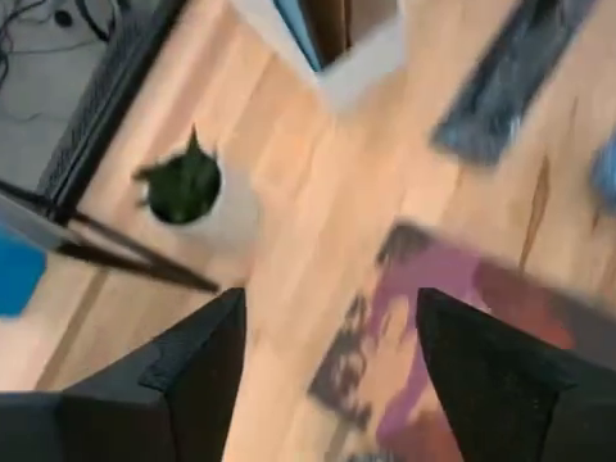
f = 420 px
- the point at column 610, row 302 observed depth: 11.8 in
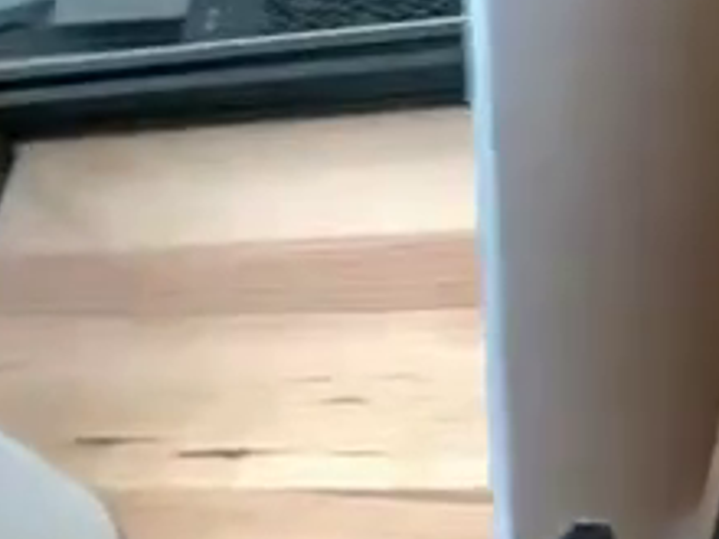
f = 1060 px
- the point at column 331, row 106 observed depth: 15.2 in
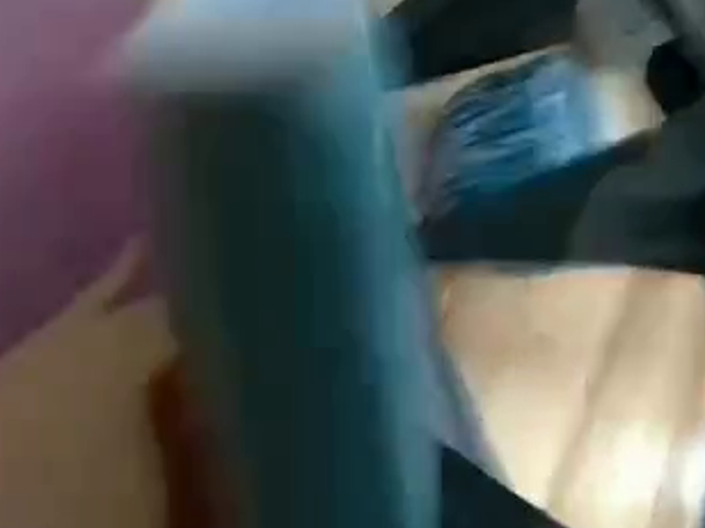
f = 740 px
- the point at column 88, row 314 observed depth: 5.3 in
